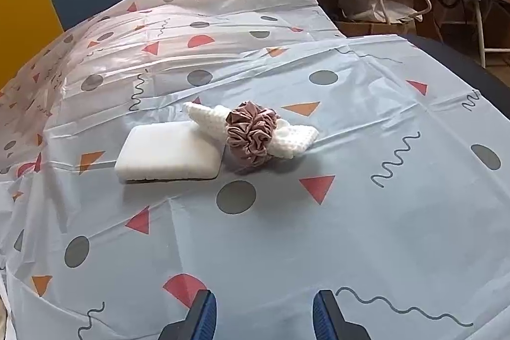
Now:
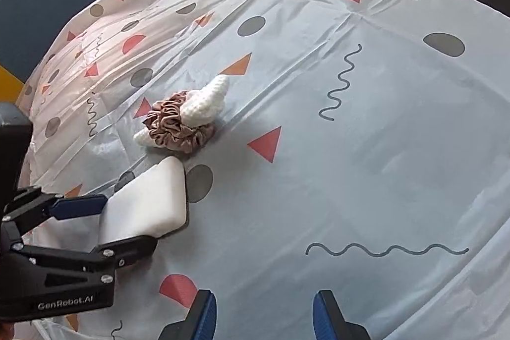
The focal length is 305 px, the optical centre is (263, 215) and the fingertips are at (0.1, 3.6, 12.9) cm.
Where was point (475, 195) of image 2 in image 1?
[483, 283]
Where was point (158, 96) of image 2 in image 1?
[214, 102]
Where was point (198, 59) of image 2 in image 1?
[262, 84]
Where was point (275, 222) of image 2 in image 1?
[310, 257]
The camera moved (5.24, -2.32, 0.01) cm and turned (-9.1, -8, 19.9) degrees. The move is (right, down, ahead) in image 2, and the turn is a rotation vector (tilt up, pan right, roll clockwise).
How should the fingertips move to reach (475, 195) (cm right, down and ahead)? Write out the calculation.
Match in image 1: (483, 283)
Lens distortion: too large to triangulate
Depth by eye ≈ 13.5 cm
Right of the camera ≈ 11.4 cm
Down from the camera ≈ -1.1 cm
From the fingertips = (right, down, depth) − fingertips = (11.4, -1.1, 13.5) − (0.1, 3.6, 12.9) = (11.3, -4.7, 0.6) cm
Between the fingers? no
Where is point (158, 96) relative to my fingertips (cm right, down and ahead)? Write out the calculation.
Match in image 1: (214, 102)
Lens distortion: too large to triangulate
Depth by eye ≈ 29.2 cm
Right of the camera ≈ -11.1 cm
Down from the camera ≈ -12.6 cm
From the fingertips = (right, down, depth) − fingertips = (-11.1, -12.6, 29.2) − (0.1, 3.6, 12.9) = (-11.2, -16.2, 16.3) cm
Between the fingers? no
